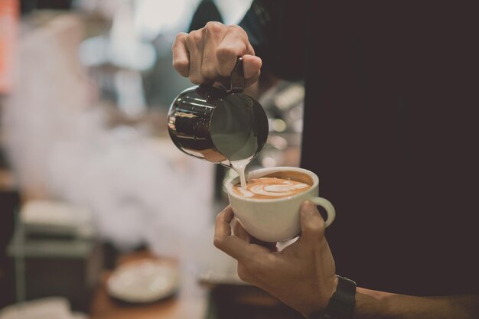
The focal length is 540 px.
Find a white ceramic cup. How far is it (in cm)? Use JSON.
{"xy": [277, 209], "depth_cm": 53.9}
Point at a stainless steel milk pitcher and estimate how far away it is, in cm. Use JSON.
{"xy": [219, 121], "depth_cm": 60.1}
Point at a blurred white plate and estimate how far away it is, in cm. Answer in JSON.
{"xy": [144, 281], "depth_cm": 108.4}
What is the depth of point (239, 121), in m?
0.611
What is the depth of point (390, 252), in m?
0.668
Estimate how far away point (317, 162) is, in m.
0.694
